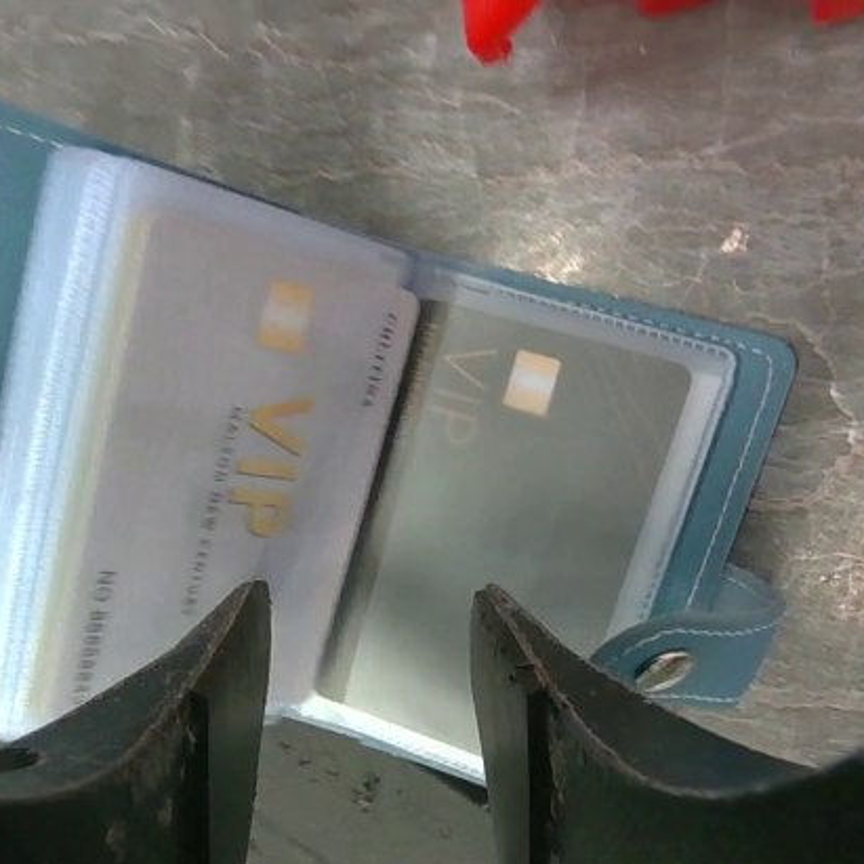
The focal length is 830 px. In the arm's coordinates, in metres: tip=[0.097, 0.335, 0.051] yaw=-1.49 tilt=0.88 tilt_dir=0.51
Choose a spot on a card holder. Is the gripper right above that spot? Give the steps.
Card holder: pixel (711, 619)
Where the gripper would land: (420, 580)
Gap right in the picture: about 0.056 m
Gap up in the picture: about -0.002 m
Picture right, in the arm's axes = (cos(yaw), sin(yaw)) = (cos(-1.49), sin(-1.49)) = (0.081, -0.997)
Picture up, in the arm's axes = (-sin(yaw), cos(yaw)) = (0.997, 0.081)
Move = gap right * picture right + gap up * picture up = 0.056 * (0.081, -0.997) + (-0.002) * (0.997, 0.081) = (0.003, -0.056) m
Target = tip + move = (0.097, 0.335) + (0.003, -0.056) = (0.100, 0.279) m
Distance to move = sqrt(0.003^2 + (-0.056)^2) = 0.056 m
Lined up (within 0.02 m)? 0.056 >= 0.02, so no
